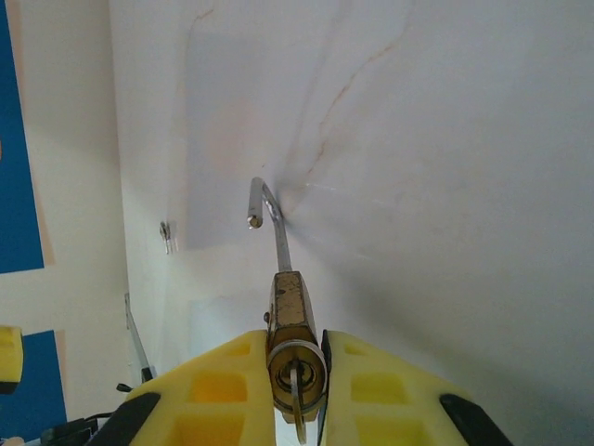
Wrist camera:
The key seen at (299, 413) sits 74mm from the camera.
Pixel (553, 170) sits 65mm from the camera.
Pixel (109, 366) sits 735mm from the camera.
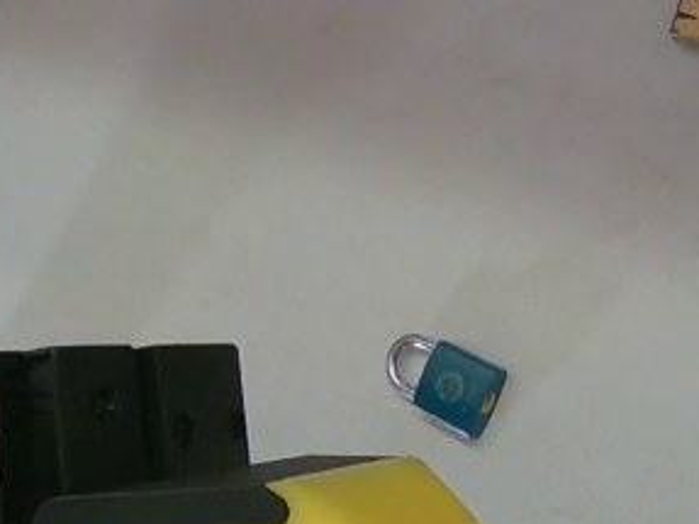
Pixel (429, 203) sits 335mm from the camera.
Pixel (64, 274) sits 448mm from the camera.
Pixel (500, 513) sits 305mm from the camera.
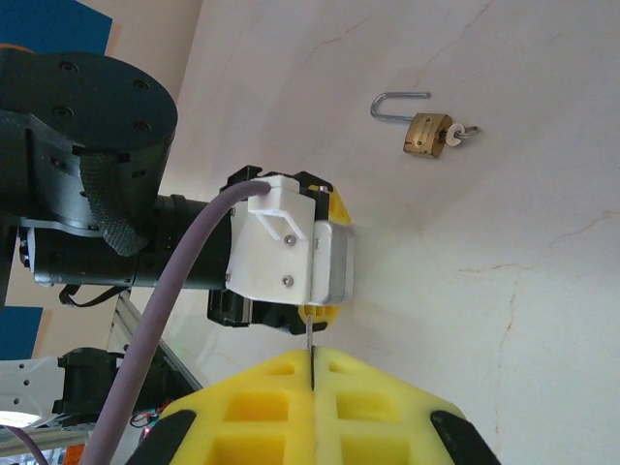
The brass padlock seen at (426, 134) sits 265mm from the camera.
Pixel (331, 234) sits 182mm from the camera.
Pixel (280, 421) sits 61mm from the camera.
